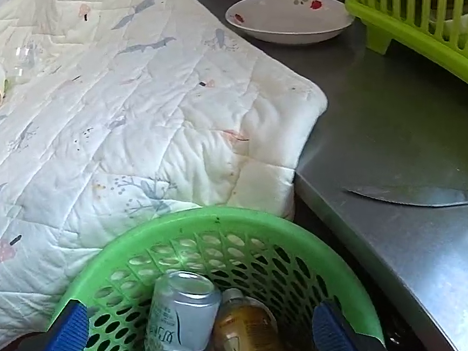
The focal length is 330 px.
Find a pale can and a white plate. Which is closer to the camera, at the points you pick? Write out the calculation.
Pale can: pixel (183, 318), depth ≈ 29.3 cm
White plate: pixel (288, 15), depth ≈ 43.0 cm
Compare the depths: 29.3 < 43.0
Closer: pale can
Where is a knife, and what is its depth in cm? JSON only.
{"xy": [442, 194], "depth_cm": 21.6}
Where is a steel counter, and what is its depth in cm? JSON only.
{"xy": [442, 150], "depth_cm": 23.9}
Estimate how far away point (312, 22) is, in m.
0.409
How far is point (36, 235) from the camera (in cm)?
27.3
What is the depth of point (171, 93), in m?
0.345
